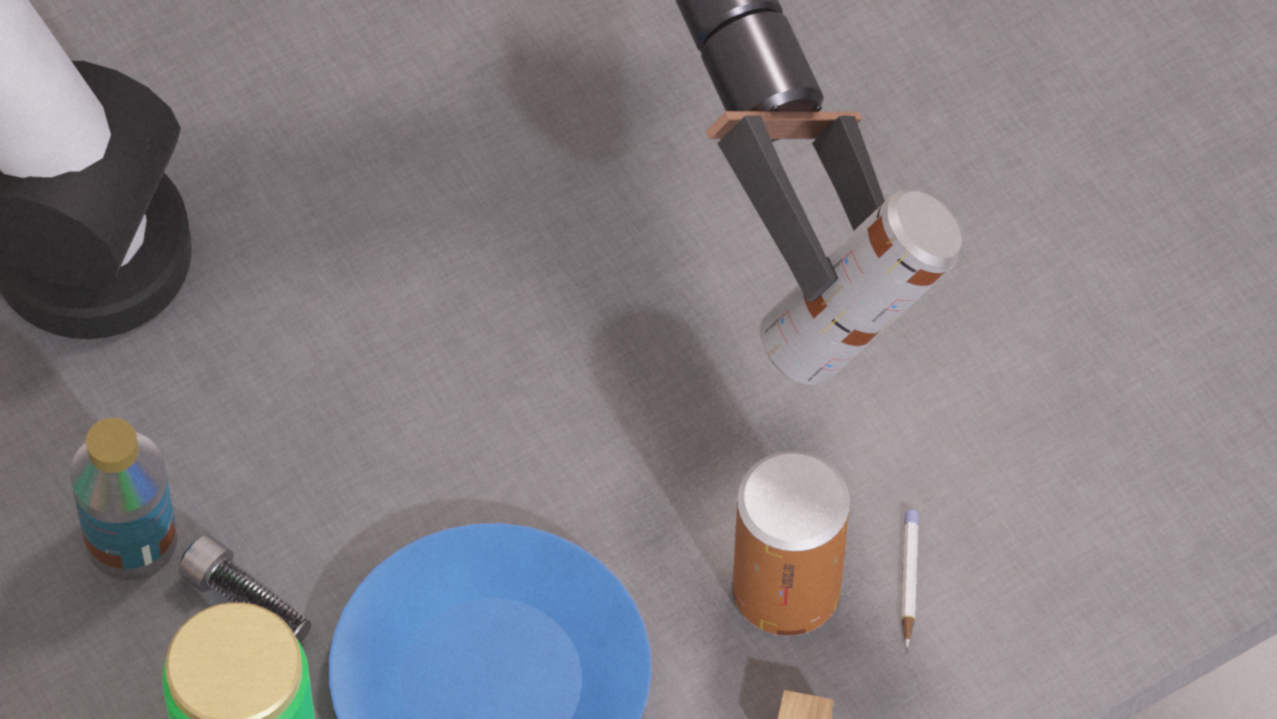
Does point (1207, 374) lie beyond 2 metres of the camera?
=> yes
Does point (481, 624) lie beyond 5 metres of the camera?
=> no
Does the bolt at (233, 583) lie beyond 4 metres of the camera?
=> no
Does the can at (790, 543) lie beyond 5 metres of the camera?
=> no
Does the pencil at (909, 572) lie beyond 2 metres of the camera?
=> yes
